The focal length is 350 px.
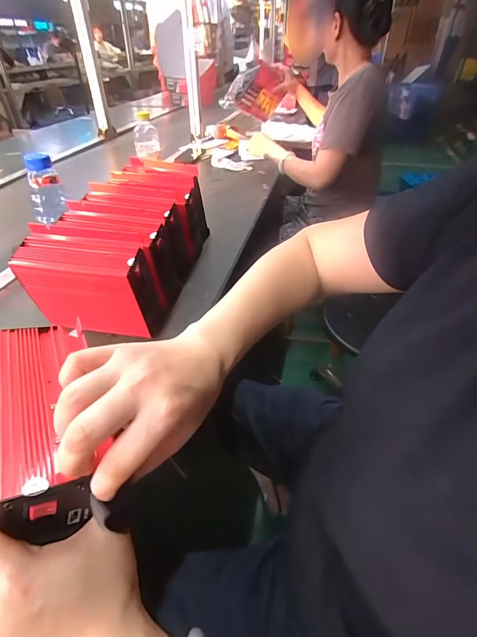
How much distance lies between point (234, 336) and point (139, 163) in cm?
59.7

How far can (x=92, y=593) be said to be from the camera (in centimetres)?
20.9

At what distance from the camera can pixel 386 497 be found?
0.691 ft

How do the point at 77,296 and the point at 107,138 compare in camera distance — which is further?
the point at 107,138

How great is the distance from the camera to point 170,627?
0.422 metres

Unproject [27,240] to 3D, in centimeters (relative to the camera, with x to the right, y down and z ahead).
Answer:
(-28.9, -10.7, 47.7)

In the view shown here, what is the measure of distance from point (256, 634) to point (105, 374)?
39.9 centimetres

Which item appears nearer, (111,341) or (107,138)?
(111,341)

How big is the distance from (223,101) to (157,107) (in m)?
1.254

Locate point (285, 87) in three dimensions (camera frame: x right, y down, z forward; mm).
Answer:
(169, -822, 1240)

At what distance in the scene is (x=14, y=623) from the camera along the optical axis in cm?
19.2

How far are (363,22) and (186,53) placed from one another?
1.443 metres

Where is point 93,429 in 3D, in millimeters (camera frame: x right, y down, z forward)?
(-79, 61, 192)

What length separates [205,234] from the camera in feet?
2.662

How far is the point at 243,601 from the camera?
1.423 ft

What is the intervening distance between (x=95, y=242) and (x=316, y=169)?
28.28 inches

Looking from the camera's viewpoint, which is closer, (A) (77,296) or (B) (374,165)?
(A) (77,296)

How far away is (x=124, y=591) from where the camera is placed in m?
0.221

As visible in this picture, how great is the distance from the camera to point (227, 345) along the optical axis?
295 mm

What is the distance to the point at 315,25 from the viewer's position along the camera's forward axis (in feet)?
6.671

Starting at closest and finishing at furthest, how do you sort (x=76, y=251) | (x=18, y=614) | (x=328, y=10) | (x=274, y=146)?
(x=18, y=614) < (x=76, y=251) < (x=274, y=146) < (x=328, y=10)

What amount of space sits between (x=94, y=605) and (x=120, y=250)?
0.375 metres

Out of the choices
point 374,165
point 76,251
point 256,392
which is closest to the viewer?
point 76,251
